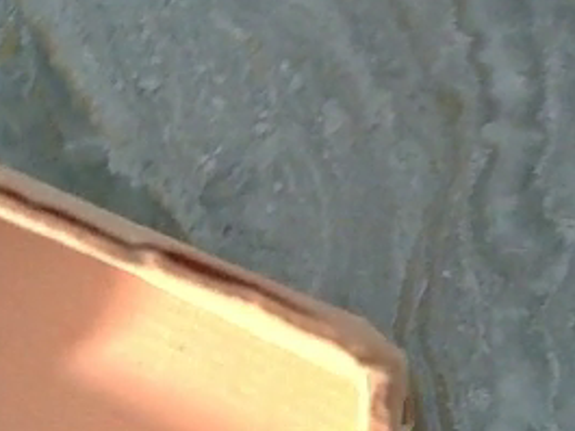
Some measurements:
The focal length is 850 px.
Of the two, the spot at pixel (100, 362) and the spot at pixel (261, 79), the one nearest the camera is the spot at pixel (100, 362).
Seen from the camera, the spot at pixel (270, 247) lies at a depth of twenty-four centimetres.
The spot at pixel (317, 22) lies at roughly twenty-five centimetres from the camera.
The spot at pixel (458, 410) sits twenty-three centimetres from the camera.
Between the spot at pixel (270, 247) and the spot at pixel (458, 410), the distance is seven centimetres.
